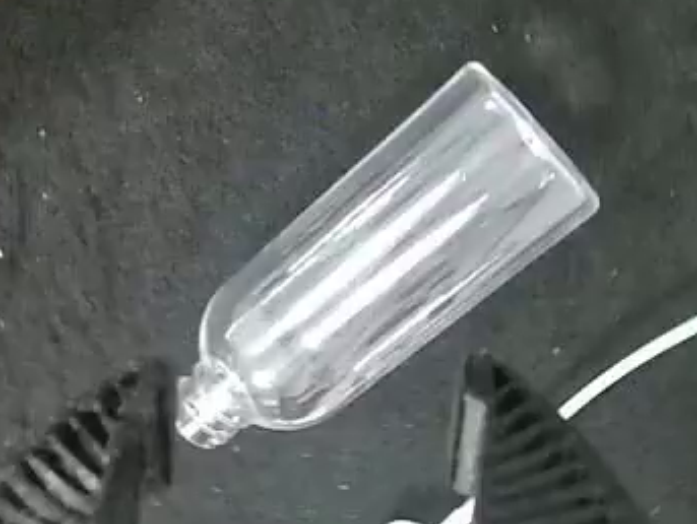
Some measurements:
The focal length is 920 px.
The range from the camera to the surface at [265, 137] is 226mm.
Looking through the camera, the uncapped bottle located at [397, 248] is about 225mm away.
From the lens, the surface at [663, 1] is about 211mm away.
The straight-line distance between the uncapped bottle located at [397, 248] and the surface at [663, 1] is 79mm.
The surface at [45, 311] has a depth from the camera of 245mm.
